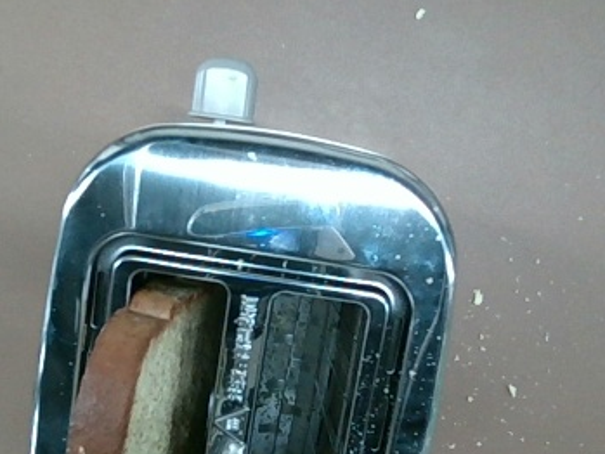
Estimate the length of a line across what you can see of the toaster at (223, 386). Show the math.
True size ≈ 14.8 cm
Endpoints: (40, 360), (433, 416)
Apparent size = √((433 − 40)² + (416 − 360)²) = 397 px
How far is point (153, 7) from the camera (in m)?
0.40
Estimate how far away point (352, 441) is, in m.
0.25
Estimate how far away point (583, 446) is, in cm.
44.0
